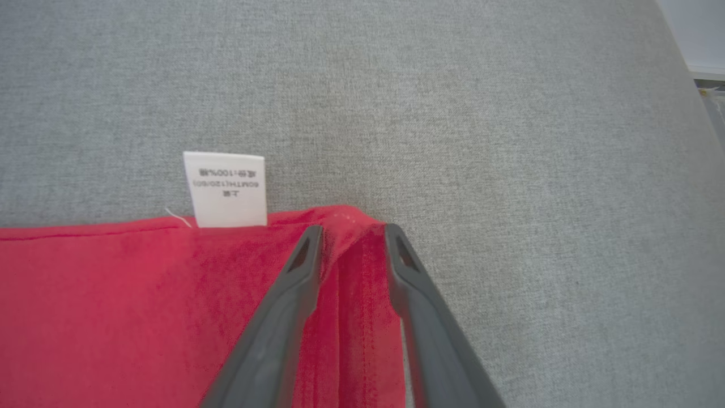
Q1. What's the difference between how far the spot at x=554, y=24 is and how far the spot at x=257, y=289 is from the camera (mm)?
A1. 58 mm.

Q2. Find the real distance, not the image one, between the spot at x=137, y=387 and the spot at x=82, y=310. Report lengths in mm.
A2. 38 mm.

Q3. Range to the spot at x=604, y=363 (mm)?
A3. 134 mm.

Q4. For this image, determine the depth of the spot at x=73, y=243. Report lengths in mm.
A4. 113 mm.

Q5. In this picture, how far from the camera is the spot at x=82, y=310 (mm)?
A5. 107 mm.

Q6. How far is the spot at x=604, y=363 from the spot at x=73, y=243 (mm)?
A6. 254 mm.

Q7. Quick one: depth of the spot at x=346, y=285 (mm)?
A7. 126 mm.

